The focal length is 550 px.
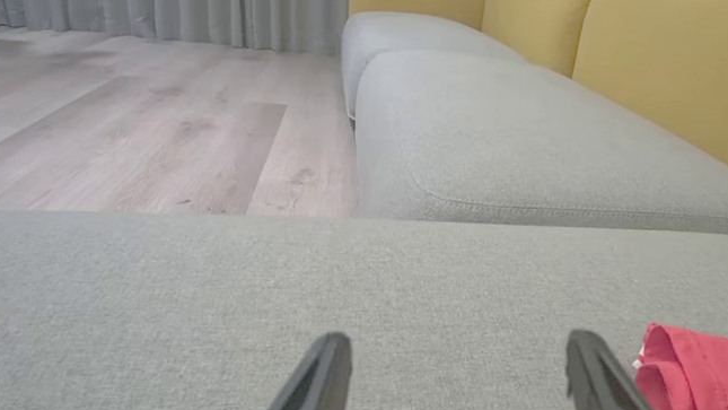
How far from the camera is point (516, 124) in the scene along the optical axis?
2.702 feet

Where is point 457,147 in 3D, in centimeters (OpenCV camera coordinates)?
(12.4, -7.5, 73.7)

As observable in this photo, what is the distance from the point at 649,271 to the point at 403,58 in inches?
44.51

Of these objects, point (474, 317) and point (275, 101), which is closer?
point (474, 317)

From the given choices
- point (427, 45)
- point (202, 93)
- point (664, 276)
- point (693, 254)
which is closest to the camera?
point (664, 276)

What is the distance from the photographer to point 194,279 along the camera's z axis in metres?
0.34

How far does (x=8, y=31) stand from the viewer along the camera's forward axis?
3553 mm

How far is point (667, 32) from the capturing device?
1.15 metres

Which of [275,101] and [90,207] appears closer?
[90,207]

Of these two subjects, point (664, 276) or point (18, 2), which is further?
point (18, 2)

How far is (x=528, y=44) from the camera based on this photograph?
78.76 inches

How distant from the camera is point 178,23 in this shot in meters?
3.70

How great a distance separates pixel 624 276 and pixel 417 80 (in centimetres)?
82.7

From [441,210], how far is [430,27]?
64.26 inches

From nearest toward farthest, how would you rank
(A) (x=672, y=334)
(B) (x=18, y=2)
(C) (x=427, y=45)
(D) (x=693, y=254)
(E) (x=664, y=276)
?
1. (A) (x=672, y=334)
2. (E) (x=664, y=276)
3. (D) (x=693, y=254)
4. (C) (x=427, y=45)
5. (B) (x=18, y=2)

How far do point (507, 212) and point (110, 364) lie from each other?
46.1cm

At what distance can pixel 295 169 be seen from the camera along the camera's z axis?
1701mm

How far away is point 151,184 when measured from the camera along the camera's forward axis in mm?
1524

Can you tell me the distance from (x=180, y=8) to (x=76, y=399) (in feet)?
12.31

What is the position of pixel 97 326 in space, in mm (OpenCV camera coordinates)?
(-133, 62, 294)

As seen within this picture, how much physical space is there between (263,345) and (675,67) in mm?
1123

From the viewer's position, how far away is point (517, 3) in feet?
7.18

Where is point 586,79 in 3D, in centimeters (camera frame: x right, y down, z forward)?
(62.0, -35.2, 153.9)
